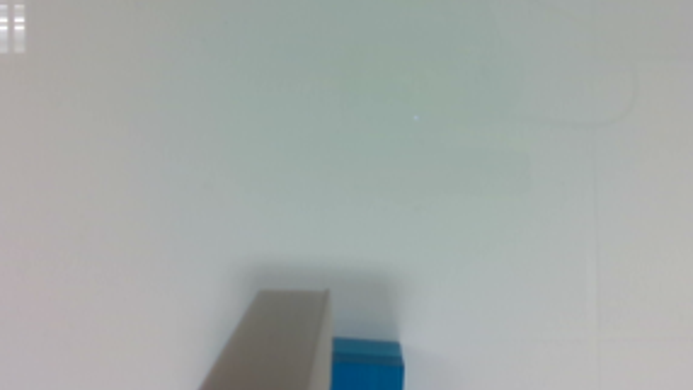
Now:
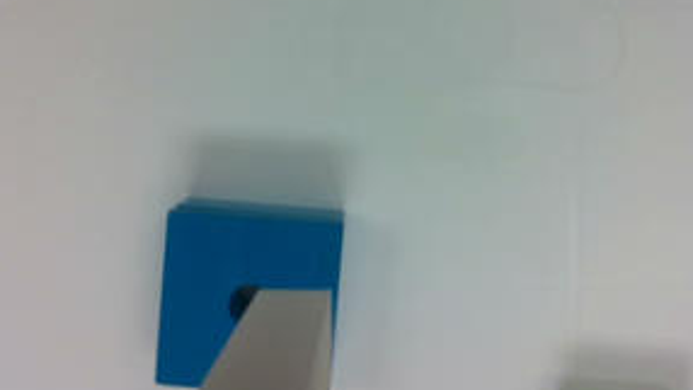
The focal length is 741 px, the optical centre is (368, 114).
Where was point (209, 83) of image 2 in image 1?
[260, 214]
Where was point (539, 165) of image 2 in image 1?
[595, 291]
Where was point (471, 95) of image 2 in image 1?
[524, 221]
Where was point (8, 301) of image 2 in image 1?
out of view
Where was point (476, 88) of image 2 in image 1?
[529, 213]
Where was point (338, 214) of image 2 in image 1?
[395, 348]
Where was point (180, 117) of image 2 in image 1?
[231, 249]
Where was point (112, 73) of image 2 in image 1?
[162, 207]
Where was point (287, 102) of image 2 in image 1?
[338, 232]
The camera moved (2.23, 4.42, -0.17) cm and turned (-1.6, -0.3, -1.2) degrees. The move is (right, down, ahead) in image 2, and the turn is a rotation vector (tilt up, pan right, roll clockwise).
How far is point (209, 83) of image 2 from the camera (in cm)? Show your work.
Same point in image 1: (260, 214)
Lens distortion: small
With the camera's turn undone = (260, 214) rotated by (1.6, 0.3, 1.2) degrees = (262, 191)
Disparity in y = 191 - 83 = 108 px
Pixels from centre = 191 - 114 = 77 px
Depth = (focal length * move down - pixels from centre * move ahead) / disparity = (741 * 4.42 - 77 * (-0.17)) / 108 = (3275.22 - (-13.09)) / 108 = 3288.31 / 108 = 30.4 cm
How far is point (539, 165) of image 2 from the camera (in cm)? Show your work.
Same point in image 1: (595, 291)
Lens distortion: small
With the camera's turn undone = (595, 291) rotated by (1.6, 0.3, 1.2) degrees = (594, 274)
Disparity in y = 274 - 165 = 109 px
Pixels from centre = 274 - 114 = 160 px
Depth = (focal length * move down - pixels from centre * move ahead) / disparity = (741 * 4.42 - 160 * (-0.17)) / 109 = (3275.22 - (-27.2)) / 109 = 3302.42 / 109 = 30.3 cm
